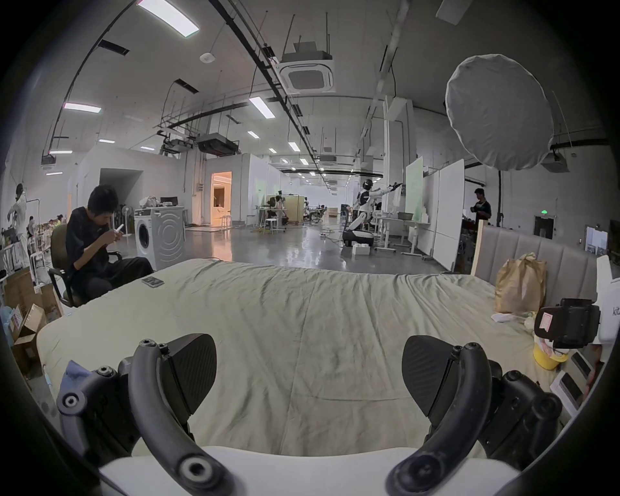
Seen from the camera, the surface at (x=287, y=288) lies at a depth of 0.77 meters.
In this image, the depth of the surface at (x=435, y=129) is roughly 4.92 meters.
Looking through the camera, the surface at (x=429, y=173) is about 3.22 meters away.
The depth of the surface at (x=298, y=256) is 3.33 meters.
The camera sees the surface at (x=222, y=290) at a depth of 0.70 meters.
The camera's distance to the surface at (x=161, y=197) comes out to 5.24 meters.
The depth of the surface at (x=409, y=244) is 4.60 meters.
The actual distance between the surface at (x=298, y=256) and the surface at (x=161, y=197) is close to 6.01 meters.
